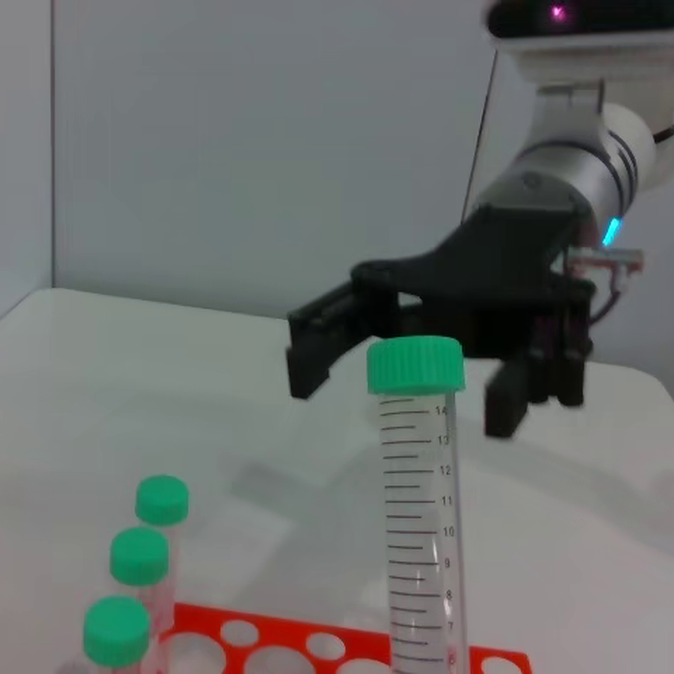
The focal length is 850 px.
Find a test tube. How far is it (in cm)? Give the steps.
Position in the image: (117, 621)
Opposite edges: (83, 635), (149, 635)
Size in pixels = 149 − 83 = 66 px
Real size ≈ 2.0 cm
Distance from the camera = focal length × real size / size in pixels = 850 × 2.0 / 66 = 25.8 cm
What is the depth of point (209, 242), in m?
0.808
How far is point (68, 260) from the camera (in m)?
0.840
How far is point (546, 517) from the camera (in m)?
0.558
